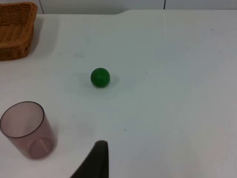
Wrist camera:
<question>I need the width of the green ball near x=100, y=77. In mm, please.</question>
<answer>about 45 mm</answer>
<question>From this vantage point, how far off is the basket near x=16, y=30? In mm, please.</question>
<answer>about 678 mm</answer>
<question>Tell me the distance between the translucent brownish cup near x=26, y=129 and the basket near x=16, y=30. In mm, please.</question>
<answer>about 392 mm</answer>
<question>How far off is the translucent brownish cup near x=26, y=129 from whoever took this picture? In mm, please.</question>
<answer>about 413 mm</answer>
